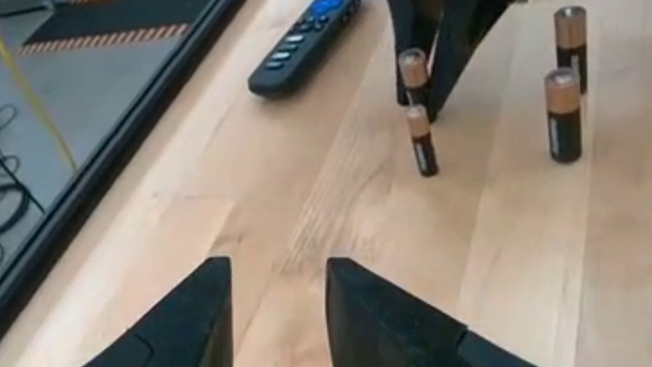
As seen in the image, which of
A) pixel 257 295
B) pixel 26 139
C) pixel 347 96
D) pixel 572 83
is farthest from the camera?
pixel 26 139

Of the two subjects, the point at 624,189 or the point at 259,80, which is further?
the point at 259,80

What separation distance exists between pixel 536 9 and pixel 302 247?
0.225 meters

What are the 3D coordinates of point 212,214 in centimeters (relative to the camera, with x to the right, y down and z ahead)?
(-7.0, 1.9, 35.2)

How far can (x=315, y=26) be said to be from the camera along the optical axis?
433 millimetres

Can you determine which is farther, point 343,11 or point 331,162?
point 343,11

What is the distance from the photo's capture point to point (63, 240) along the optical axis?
370 mm

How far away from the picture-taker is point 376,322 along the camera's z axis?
81 mm

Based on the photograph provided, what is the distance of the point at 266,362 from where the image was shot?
0.268 metres

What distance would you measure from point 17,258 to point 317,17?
276 millimetres

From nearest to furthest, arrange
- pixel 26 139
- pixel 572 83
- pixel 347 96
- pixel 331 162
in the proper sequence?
pixel 572 83 → pixel 331 162 → pixel 347 96 → pixel 26 139

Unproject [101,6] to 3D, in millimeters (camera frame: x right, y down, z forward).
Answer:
(-1232, -974, 3043)

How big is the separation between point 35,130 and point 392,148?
2314 mm

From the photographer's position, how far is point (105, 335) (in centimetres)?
30.6

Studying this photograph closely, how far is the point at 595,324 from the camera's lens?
0.241 meters

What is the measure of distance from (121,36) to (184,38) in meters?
2.383

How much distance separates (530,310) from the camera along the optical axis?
253 millimetres

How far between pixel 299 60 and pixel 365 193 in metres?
0.130

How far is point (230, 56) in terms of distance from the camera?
0.484m

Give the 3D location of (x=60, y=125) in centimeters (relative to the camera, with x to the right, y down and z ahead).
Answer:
(-108.4, -23.9, 224.3)

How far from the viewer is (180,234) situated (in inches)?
13.70

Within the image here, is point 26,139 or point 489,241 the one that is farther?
point 26,139

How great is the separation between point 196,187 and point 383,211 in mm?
130
